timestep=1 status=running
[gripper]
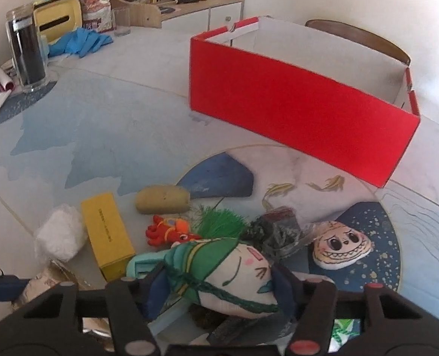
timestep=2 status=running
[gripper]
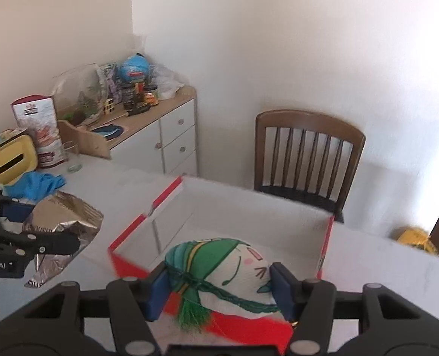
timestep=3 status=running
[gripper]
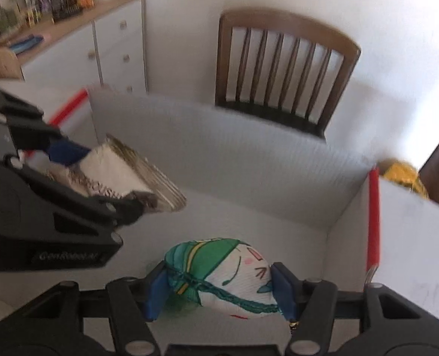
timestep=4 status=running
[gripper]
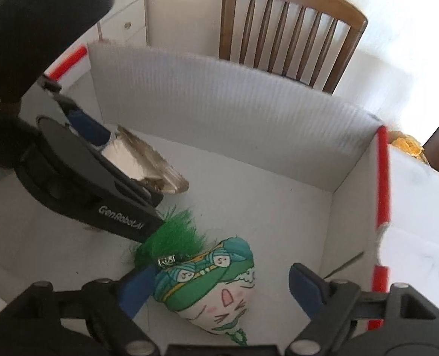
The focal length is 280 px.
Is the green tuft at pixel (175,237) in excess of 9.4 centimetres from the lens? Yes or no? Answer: Yes
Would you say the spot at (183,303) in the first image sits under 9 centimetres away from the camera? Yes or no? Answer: No
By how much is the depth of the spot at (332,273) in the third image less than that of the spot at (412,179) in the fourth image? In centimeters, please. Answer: 8.5
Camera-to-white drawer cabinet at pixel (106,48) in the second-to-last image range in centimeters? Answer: 78.4
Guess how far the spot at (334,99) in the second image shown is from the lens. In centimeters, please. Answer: 106.6
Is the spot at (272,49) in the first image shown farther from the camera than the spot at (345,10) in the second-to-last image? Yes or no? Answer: No
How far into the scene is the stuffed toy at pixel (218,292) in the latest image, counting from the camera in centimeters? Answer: 17.9
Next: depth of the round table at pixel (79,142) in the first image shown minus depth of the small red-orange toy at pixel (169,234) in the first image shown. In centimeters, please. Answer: 11.3
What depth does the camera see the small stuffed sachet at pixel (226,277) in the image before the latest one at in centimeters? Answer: 12.3
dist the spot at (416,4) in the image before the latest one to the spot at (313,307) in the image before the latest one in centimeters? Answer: 102.7
